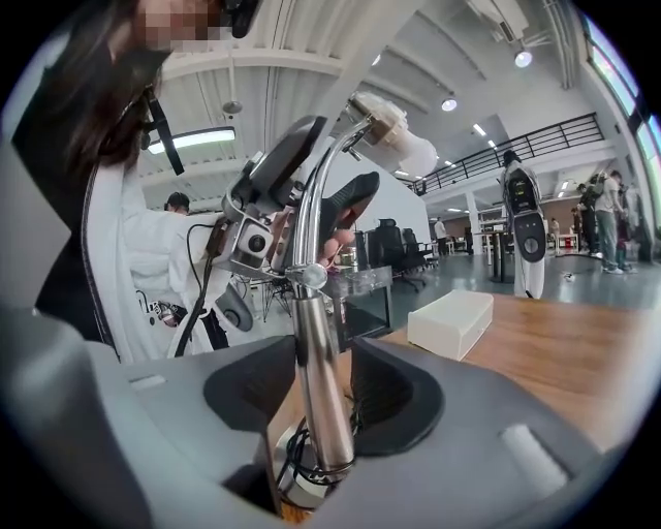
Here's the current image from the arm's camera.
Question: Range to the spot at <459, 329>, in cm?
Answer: 25.9

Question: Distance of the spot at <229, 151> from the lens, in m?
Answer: 2.119

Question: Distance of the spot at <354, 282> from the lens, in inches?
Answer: 42.0

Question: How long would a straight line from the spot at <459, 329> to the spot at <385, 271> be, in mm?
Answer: 918

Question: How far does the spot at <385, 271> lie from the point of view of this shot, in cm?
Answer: 115.9

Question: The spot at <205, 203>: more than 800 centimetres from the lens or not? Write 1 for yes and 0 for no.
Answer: 0

